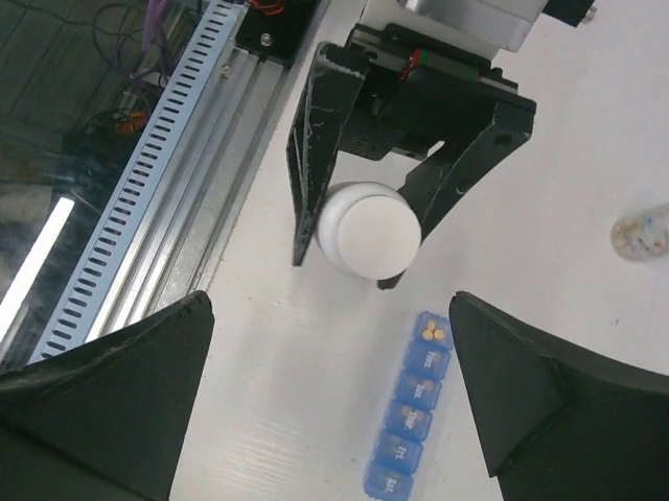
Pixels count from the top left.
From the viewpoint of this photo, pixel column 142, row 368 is 9.6 cm away.
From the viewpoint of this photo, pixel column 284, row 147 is 43.5 cm away.
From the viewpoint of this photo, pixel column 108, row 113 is 43.0 cm away.
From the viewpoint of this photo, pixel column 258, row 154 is 43.2 cm away.
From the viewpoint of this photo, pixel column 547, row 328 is 41.4 cm away.
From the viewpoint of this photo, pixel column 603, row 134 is 46.9 cm away.
